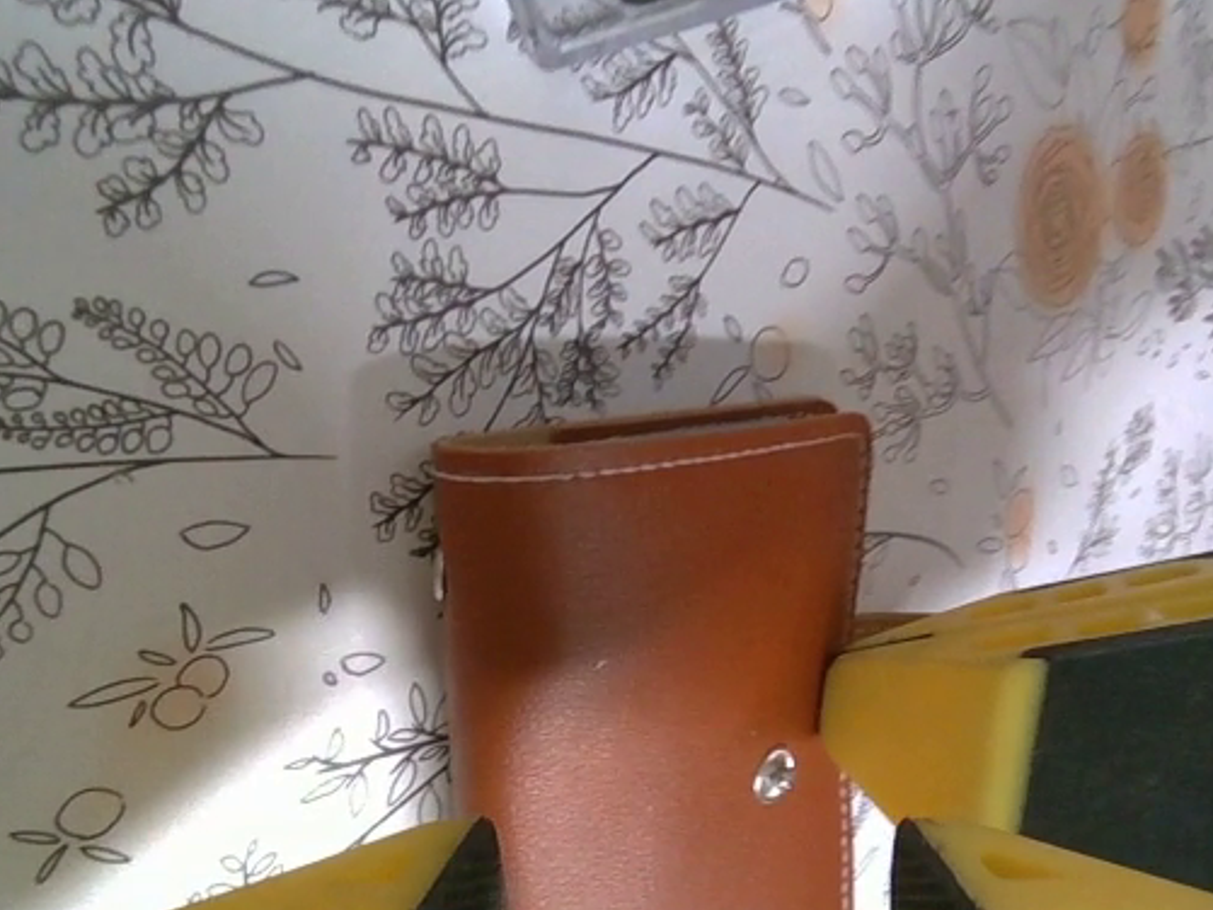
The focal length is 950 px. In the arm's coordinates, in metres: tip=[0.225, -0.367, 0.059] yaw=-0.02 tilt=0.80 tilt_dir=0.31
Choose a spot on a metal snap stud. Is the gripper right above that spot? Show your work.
Metal snap stud: at (775, 775)
Going straight down, the gripper lands at: (533, 769)
Gap right in the picture ≈ 0.040 m
Gap up in the picture ≈ -0.015 m
Picture right, in the arm's axes = (cos(yaw), sin(yaw)) = (cos(-0.02), sin(-0.02)) = (1.000, -0.020)
Picture up, in the arm's axes = (-sin(yaw), cos(yaw)) = (0.020, 1.000)
Move = gap right * picture right + gap up * picture up = 0.040 * (1.000, -0.020) + (-0.015) * (0.020, 1.000) = (0.040, -0.016) m
New position = tip + move = (0.225, -0.367) + (0.040, -0.016) = (0.265, -0.383) m
Distance to move = sqrt(0.040^2 + (-0.016)^2) = 0.043 m
Lined up (within 0.02 m)? 0.043 >= 0.02, so no
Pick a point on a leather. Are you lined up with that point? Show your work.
Leather: at (652, 574)
Going straight down, the gripper lands at: (533, 769)
Gap right in the picture ≈ 0.017 m
Gap up in the picture ≈ 0.021 m
Picture right, in the arm's axes = (cos(yaw), sin(yaw)) = (cos(-0.02), sin(-0.02)) = (1.000, -0.020)
Picture up, in the arm's axes = (-sin(yaw), cos(yaw)) = (0.020, 1.000)
Move = gap right * picture right + gap up * picture up = 0.017 * (1.000, -0.020) + 0.021 * (0.020, 1.000) = (0.017, 0.021) m
New position = tip + move = (0.225, -0.367) + (0.017, 0.021) = (0.242, -0.346) m
Distance to move = sqrt(0.017^2 + 0.021^2) = 0.027 m
Lined up (within 0.02 m)? 0.027 >= 0.02, so no
